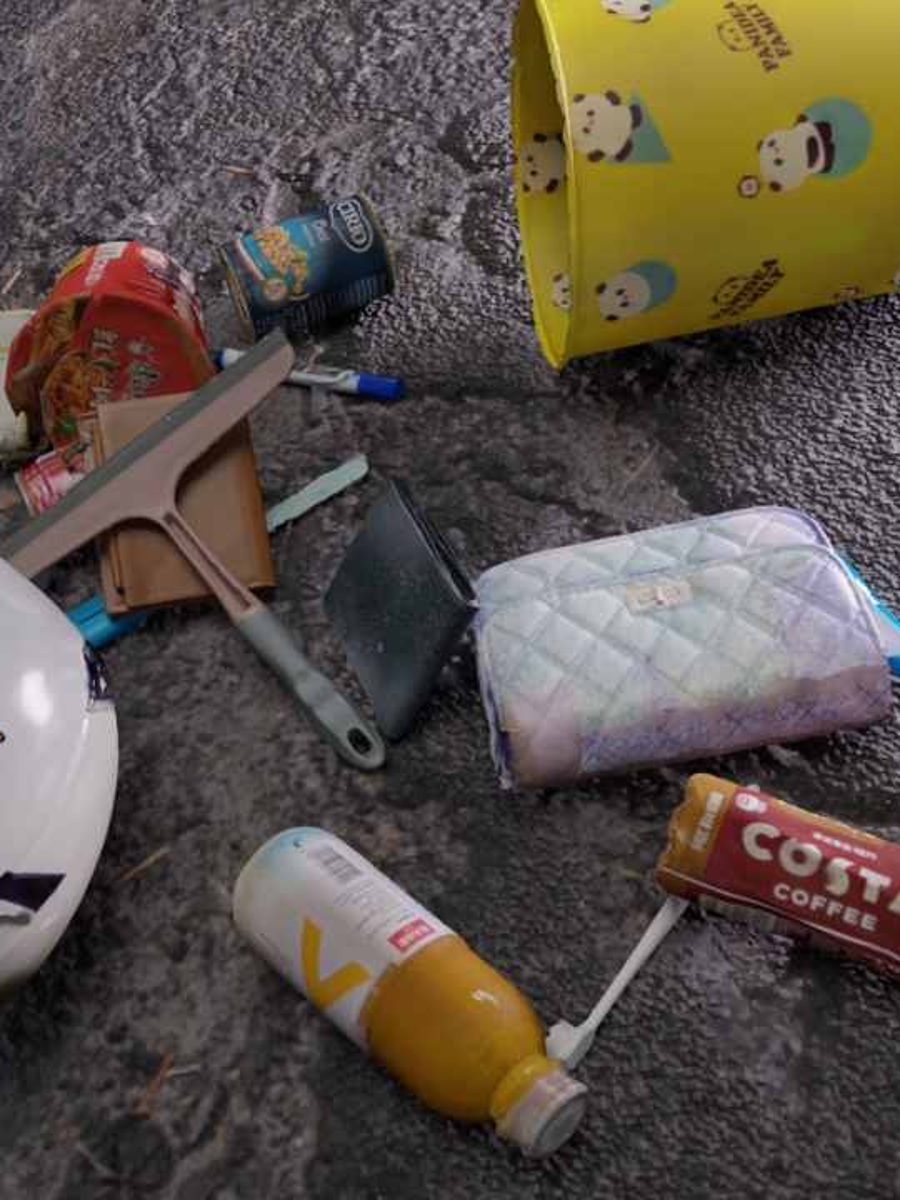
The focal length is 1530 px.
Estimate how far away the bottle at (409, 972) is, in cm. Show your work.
Edge pixels: (251, 855), (575, 1130)
Real span ≈ 19.3 cm
Span in the image = √((575 - 251)² + (1130 - 855)²) = 425 px
Distance from the camera = focal length × real span / span in the image = 1530 × 19.3 / 425 = 69.5 cm
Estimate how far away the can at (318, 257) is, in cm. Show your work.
Edge pixels: (232, 296), (387, 243)
Real span ≈ 11.7 cm
Span in the image = √((387 - 232)² + (296 - 243)²) = 164 px
Distance from the camera = focal length × real span / span in the image = 1530 × 11.7 / 164 = 109.2 cm
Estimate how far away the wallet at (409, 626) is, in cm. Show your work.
Edge pixels: (392, 478), (391, 742)
Real span ≈ 14.6 cm
Span in the image = √((392 - 391)² + (742 - 478)²) = 264 px
Distance from the camera = focal length × real span / span in the image = 1530 × 14.6 / 264 = 84.6 cm
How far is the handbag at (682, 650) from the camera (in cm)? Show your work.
Edge pixels: (478, 684), (870, 605)
Real span ≈ 20.5 cm
Span in the image = √((870 - 478)² + (684 - 605)²) = 400 px
Distance from the camera = focal length × real span / span in the image = 1530 × 20.5 / 400 = 78.4 cm
